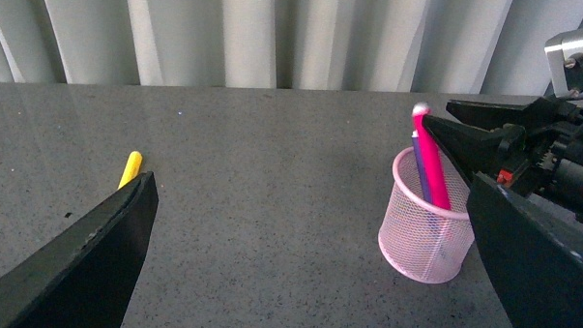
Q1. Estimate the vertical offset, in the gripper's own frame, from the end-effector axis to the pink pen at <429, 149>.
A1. Down: 11.4 centimeters

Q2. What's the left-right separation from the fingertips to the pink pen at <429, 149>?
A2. Right: 11.6 centimeters

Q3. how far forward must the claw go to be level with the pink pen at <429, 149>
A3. About 17.2 centimeters

